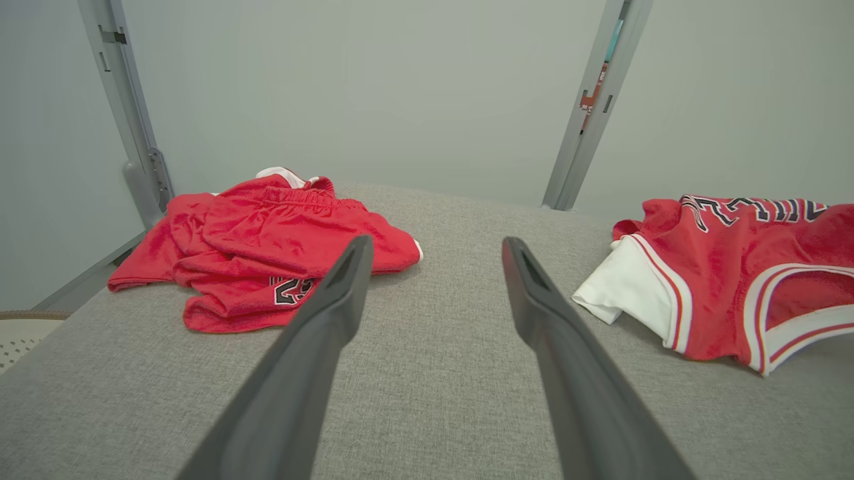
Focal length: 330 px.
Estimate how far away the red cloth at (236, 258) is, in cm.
27.3
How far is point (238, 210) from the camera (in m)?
0.336
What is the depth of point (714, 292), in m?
0.259
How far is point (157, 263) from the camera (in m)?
0.276
